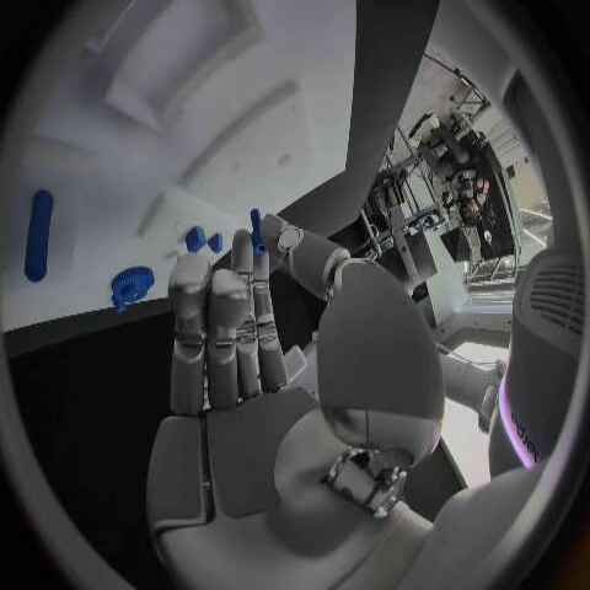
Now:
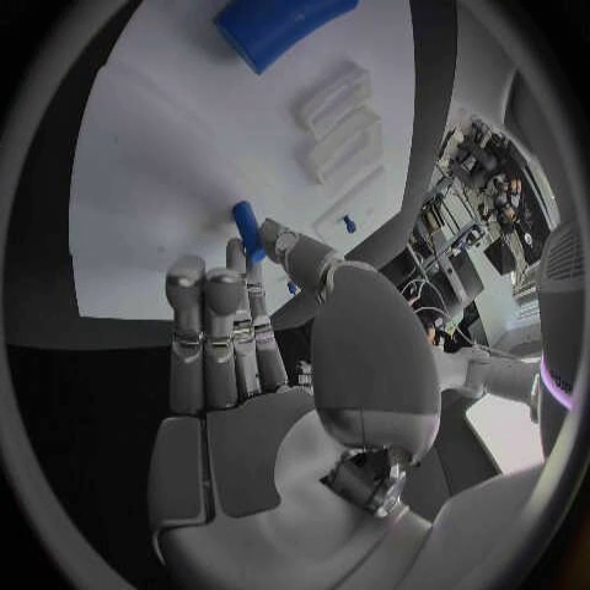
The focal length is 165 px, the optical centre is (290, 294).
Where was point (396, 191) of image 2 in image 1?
[333, 137]
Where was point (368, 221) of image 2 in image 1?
[289, 178]
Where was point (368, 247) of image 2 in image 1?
[301, 212]
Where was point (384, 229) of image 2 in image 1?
[322, 191]
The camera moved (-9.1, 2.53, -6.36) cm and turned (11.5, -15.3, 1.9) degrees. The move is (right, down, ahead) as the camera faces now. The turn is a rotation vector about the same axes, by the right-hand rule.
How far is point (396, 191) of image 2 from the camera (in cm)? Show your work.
Match in image 1: (333, 137)
Lens distortion: too large to triangulate
Depth by eye ~ 22.5 cm
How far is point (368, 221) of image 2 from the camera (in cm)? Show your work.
Match in image 1: (289, 178)
Lens distortion: too large to triangulate
Depth by eye ~ 26.7 cm
